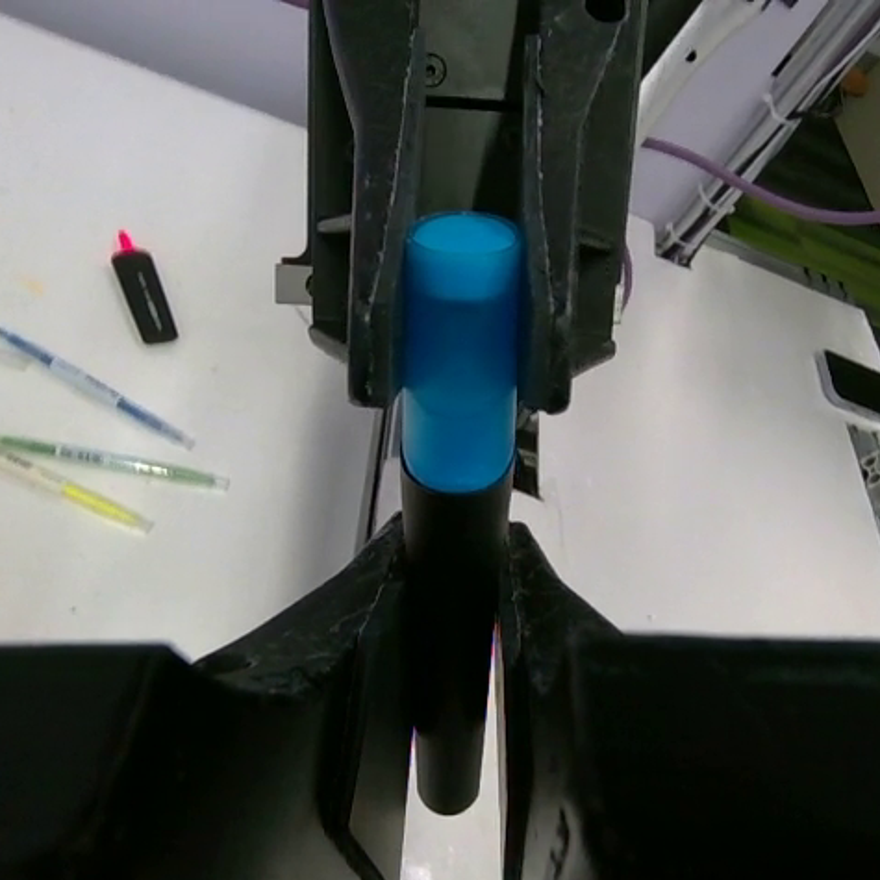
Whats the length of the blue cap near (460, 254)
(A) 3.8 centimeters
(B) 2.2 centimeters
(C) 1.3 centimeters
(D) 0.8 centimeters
A
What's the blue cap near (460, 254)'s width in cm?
1.5 centimeters
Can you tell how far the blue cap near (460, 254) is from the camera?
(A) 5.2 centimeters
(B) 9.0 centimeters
B
